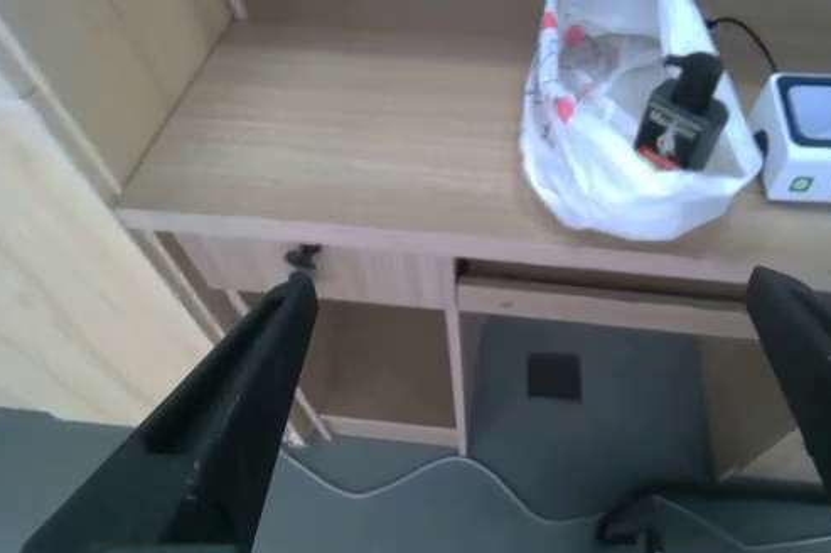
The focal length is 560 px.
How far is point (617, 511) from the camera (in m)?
1.040
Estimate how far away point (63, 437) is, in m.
1.135
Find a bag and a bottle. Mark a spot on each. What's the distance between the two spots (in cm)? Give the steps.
Bag: pixel (609, 39), depth: about 63.9 cm
Bottle: pixel (685, 118), depth: about 45.1 cm
Offset across the image: about 15.9 cm
Depth offset = 63.9 - 45.1 = 18.8 cm
Total distance = sqrt(offset across the image^2 + depth offset^2) = sqrt(15.9^2 + 18.8^2) = 24.6 cm
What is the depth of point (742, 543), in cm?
105.6
